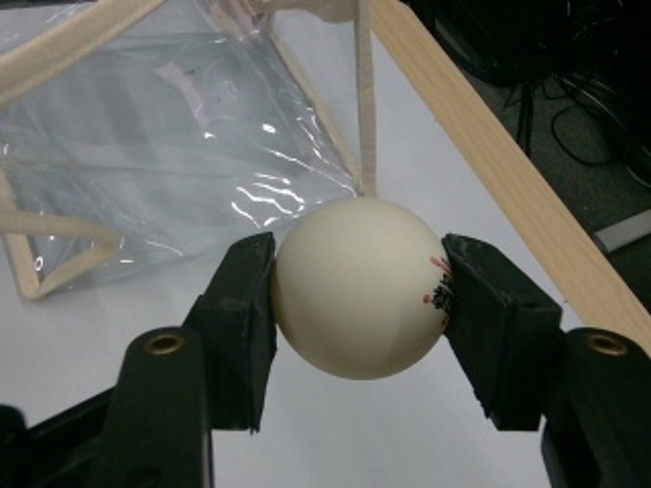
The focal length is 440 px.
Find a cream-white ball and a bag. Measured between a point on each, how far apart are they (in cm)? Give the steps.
Cream-white ball: at (361, 287), depth ≈ 8.3 cm
Bag: at (167, 143), depth ≈ 33.6 cm
Offset in the image plane ≈ 15.1 cm
Depth offset = 33.6 - 8.3 = 25.3 cm
Total distance = sqrt(offset in the image plane^2 + depth offset^2) = sqrt(15.1^2 + 25.3^2) = 29.5 cm
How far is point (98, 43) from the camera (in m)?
0.134
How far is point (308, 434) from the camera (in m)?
0.263
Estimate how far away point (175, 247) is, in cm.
29.8
